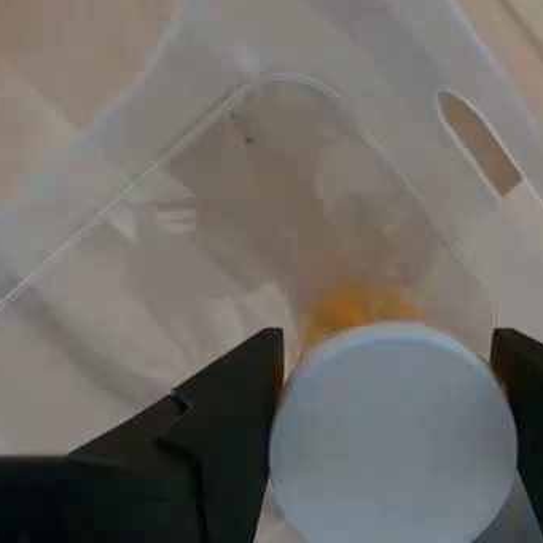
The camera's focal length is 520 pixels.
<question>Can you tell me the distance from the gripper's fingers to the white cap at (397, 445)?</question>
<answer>Something like 1.0 in.</answer>
